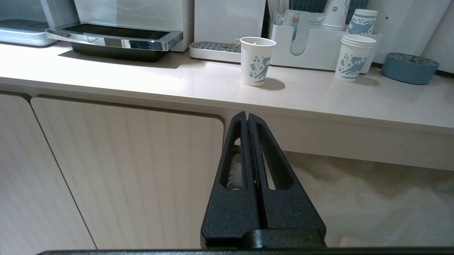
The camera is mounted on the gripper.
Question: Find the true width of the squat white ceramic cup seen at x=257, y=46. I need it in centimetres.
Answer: Roughly 6.0 cm.

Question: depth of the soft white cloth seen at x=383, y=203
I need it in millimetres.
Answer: Roughly 693 mm.

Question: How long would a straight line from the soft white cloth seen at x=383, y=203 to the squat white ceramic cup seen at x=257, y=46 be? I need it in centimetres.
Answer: Roughly 61.5 cm.

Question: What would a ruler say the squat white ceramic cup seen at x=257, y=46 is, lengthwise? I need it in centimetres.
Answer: Roughly 10.9 cm.

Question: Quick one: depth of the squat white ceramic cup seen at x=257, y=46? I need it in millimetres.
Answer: Roughly 455 mm.

